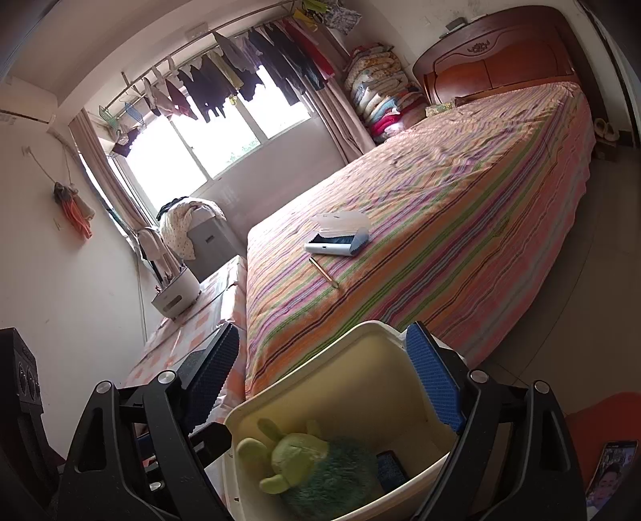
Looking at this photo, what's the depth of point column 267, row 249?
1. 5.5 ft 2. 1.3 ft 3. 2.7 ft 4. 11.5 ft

3

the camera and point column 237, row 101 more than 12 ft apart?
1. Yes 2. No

2

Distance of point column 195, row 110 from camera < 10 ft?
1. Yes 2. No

1

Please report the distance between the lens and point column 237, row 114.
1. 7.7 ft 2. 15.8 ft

1

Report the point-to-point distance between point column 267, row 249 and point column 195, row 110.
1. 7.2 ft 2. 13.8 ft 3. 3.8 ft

1

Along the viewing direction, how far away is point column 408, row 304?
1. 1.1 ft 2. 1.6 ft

1

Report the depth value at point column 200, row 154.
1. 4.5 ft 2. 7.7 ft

2

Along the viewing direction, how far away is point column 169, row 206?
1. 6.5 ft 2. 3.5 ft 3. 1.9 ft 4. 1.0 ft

1

